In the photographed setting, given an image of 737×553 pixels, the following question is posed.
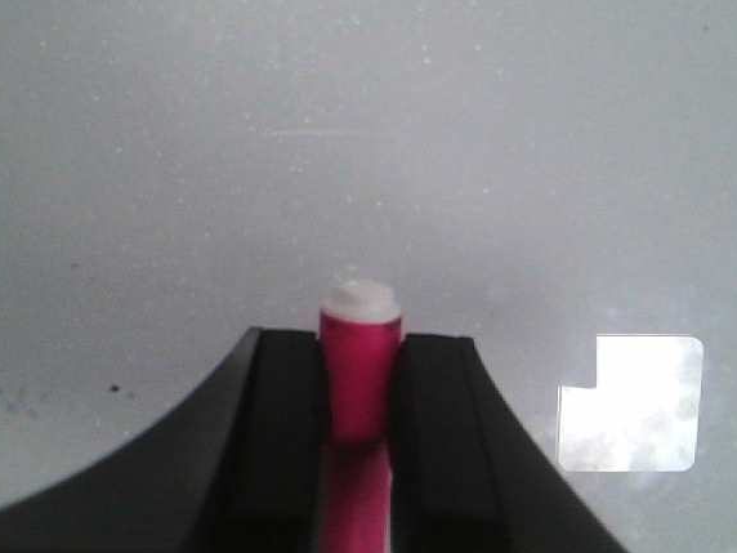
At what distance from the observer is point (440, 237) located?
0.428 feet

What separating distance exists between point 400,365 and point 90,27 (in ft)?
0.293

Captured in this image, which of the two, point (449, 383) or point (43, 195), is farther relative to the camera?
point (43, 195)

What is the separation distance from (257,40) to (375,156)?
33 mm

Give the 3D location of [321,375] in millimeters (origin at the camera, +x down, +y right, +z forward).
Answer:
(17, -8, 108)

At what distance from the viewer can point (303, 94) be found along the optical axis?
0.126 metres

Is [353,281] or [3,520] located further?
[353,281]

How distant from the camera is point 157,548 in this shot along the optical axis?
0.058 meters

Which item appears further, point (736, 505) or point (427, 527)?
point (736, 505)

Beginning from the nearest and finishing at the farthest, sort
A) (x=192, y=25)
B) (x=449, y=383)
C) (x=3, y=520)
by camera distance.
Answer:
(x=3, y=520) → (x=449, y=383) → (x=192, y=25)

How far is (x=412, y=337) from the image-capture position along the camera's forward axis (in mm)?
116

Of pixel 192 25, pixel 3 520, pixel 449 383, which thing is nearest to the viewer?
pixel 3 520

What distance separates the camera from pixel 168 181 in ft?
0.421

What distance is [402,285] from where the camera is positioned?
13.2 centimetres

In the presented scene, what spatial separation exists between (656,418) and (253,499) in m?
0.098

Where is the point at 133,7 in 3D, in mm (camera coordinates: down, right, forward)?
(-53, -47, 122)

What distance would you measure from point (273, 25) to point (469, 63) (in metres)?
0.040

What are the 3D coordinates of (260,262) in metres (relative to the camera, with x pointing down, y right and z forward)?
(-0.003, -0.022, 0.131)

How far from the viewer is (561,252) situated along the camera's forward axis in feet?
0.432

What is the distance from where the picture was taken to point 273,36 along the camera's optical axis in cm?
12.4

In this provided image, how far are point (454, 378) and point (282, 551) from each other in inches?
1.62

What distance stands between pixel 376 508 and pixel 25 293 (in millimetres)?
83

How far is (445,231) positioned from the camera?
0.428 feet
